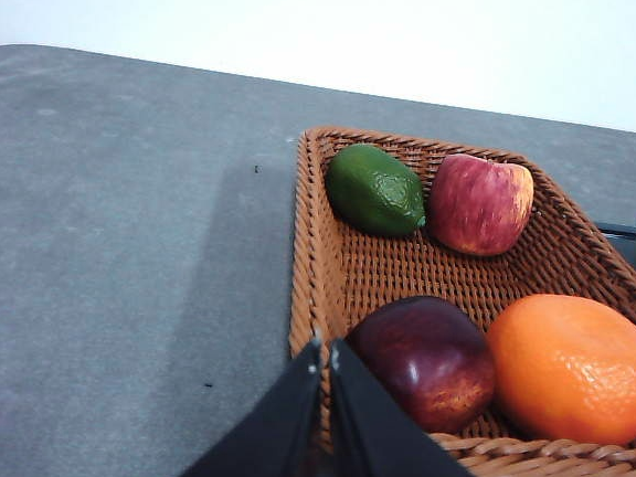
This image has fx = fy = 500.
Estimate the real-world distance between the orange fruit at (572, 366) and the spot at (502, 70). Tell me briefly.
approx 58.6 cm
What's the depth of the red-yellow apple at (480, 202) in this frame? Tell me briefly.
The depth is 33.2 cm.
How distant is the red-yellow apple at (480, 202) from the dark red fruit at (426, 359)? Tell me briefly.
It's about 16.4 cm.
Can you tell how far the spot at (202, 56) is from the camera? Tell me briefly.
Roughly 67.8 cm.
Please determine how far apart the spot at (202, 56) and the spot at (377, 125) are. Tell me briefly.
Somewhere around 25.9 cm.
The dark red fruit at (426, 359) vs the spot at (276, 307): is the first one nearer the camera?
yes
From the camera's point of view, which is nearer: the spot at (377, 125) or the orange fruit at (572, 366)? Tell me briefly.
The orange fruit at (572, 366) sits closer.
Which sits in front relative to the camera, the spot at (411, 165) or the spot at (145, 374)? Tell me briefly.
the spot at (145, 374)
